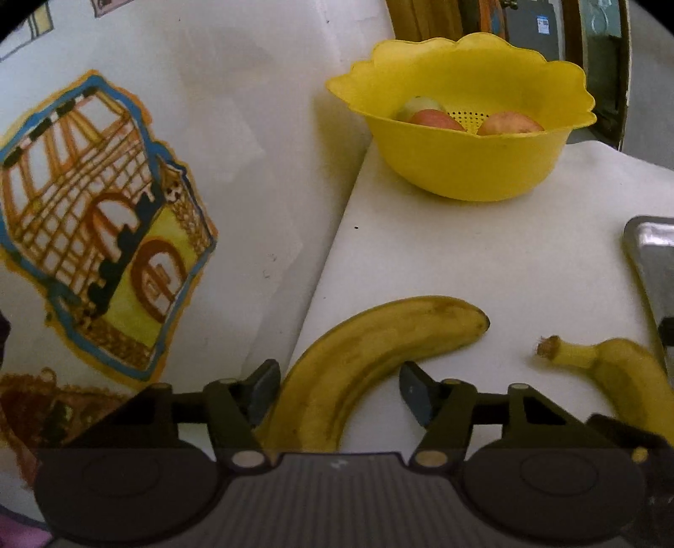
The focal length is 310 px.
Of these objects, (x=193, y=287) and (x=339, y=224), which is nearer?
(x=193, y=287)

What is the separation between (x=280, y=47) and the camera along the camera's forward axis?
0.566 ft

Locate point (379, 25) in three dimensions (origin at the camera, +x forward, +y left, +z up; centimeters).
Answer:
(24.1, -4.2, 28.4)

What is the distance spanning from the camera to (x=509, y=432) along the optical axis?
0.205ft

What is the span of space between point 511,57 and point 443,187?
0.585 feet

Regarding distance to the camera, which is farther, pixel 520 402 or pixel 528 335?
pixel 528 335

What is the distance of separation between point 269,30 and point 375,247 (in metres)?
0.182

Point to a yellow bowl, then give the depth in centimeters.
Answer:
(463, 168), 18.5 centimeters

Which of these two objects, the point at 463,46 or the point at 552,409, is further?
the point at 463,46

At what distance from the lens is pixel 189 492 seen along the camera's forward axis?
0.148ft

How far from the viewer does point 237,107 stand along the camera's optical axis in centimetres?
14.0

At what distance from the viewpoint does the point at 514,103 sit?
238 millimetres

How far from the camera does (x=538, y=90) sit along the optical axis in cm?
20.2

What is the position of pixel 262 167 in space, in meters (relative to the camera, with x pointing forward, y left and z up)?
(0.167, 0.045, 0.072)

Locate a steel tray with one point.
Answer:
[649,244]

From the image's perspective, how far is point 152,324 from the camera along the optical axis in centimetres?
10.1

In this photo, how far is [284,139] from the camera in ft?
0.618

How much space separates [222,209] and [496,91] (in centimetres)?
29.3

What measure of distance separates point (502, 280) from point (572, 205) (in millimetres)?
117
